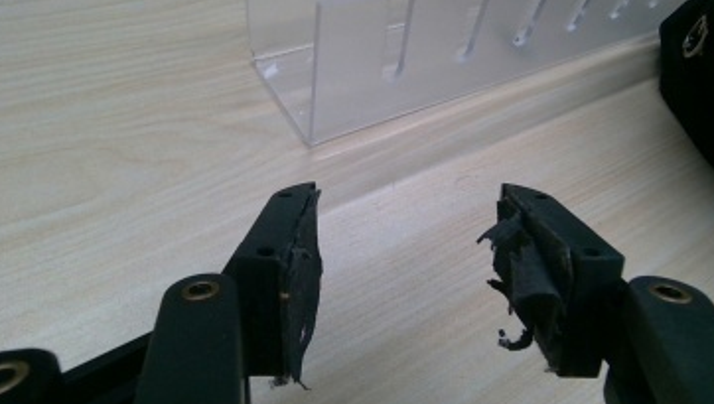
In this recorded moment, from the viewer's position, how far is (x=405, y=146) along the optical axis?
0.643ft

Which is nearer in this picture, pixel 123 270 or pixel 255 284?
pixel 255 284

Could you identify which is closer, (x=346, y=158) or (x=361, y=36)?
(x=361, y=36)

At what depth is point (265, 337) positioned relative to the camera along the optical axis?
76 millimetres

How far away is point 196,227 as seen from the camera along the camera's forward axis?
0.158 meters

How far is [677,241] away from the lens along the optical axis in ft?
0.608

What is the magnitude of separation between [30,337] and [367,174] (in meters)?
0.126

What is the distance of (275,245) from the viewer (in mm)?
78

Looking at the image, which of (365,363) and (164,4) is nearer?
(365,363)

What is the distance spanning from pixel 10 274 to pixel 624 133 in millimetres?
277

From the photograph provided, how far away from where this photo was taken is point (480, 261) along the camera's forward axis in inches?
6.50

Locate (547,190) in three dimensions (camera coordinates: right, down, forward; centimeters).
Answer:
(8.8, -0.5, 19.3)

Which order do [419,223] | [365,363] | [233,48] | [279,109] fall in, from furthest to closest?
[233,48]
[279,109]
[419,223]
[365,363]

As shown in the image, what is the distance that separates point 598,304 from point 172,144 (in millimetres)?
164

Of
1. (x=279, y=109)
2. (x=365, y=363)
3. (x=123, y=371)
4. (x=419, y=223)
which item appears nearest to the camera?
(x=123, y=371)

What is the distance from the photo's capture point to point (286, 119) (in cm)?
19.6

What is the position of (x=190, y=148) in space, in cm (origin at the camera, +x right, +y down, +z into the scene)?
(-6.9, -2.2, 17.9)

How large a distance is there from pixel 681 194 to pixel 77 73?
292mm

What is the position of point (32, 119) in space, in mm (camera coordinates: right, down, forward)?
(-132, -34, 177)

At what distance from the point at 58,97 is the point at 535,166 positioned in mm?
216

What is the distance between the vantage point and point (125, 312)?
0.137m

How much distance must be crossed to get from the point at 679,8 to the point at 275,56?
0.820 feet

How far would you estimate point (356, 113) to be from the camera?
184mm
